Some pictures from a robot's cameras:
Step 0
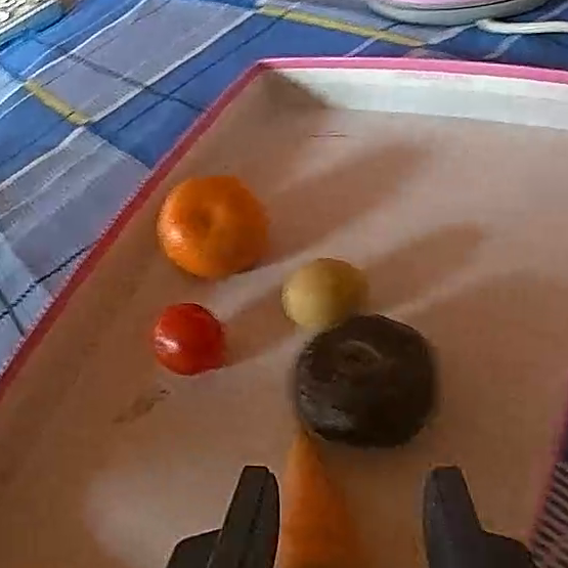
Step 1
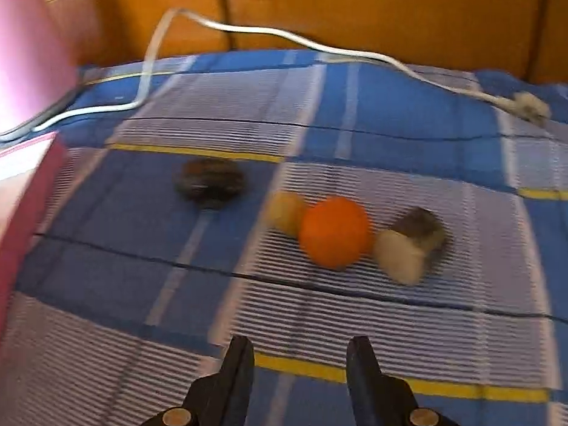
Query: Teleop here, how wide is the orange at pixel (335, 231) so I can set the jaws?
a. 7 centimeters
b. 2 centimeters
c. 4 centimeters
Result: c
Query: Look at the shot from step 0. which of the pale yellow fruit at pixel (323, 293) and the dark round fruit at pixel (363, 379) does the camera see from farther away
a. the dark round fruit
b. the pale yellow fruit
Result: b
